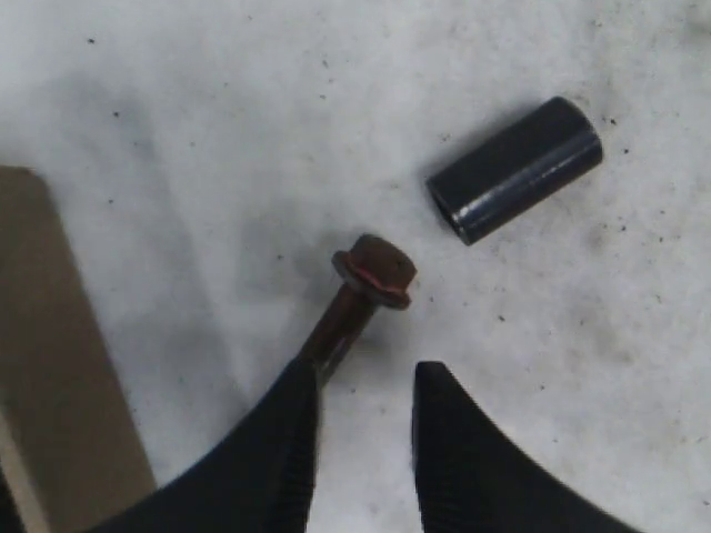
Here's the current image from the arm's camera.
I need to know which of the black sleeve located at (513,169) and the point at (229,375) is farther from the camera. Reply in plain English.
the point at (229,375)
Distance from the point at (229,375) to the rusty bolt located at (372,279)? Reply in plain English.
Looks like 49 mm.
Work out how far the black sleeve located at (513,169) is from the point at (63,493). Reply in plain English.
My estimate is 111 mm.
